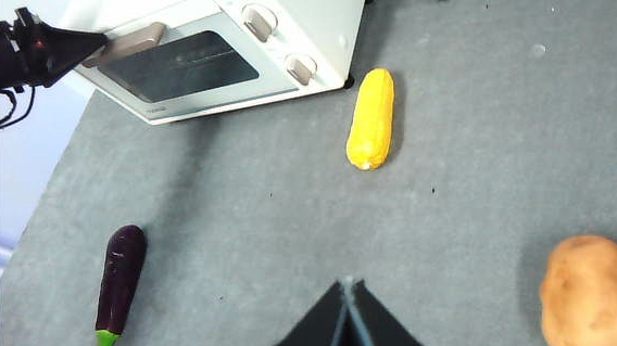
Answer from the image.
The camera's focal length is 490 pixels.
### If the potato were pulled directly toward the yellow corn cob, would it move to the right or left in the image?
Left

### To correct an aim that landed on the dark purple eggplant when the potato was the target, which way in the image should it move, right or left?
Right

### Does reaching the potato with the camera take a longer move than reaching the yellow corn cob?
No

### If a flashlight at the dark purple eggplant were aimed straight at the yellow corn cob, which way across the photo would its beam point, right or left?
Right

